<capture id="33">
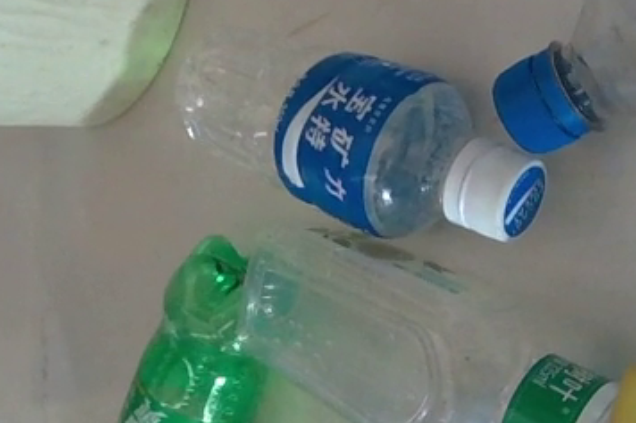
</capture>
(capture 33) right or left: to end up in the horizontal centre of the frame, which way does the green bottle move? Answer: right
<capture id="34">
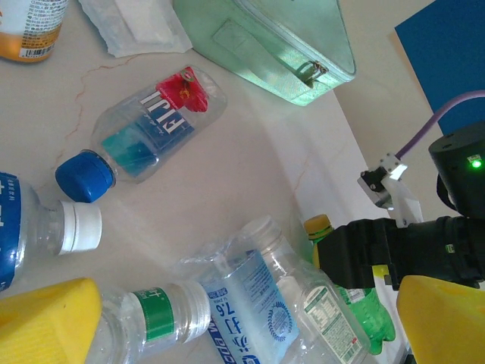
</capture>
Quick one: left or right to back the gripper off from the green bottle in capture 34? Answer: left
